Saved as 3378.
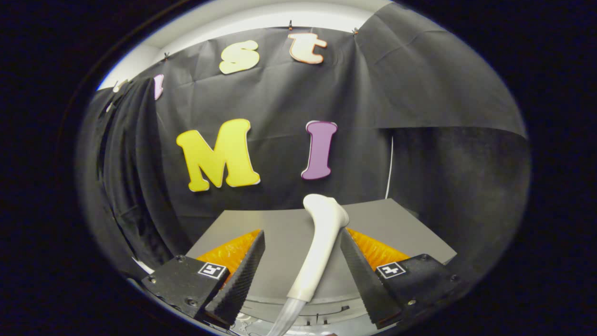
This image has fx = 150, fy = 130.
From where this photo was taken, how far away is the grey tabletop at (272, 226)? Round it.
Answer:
34 cm.
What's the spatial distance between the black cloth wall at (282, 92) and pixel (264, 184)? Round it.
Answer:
46 cm.
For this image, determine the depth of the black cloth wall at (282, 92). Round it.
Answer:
59 cm.
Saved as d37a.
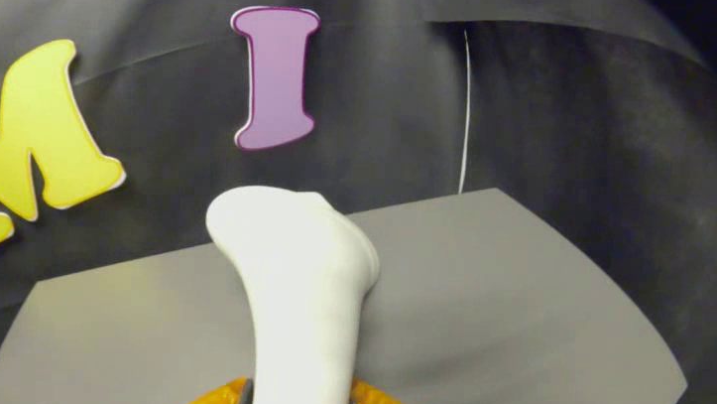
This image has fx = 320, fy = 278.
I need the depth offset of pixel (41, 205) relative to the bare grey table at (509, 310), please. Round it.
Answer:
14 cm.
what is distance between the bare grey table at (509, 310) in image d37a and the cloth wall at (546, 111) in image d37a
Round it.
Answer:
39 cm.
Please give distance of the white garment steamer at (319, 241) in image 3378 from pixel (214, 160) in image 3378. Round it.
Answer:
55 cm.
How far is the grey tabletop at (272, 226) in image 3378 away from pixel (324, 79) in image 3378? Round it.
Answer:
70 cm.
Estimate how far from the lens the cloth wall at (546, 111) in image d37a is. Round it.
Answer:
41 cm.
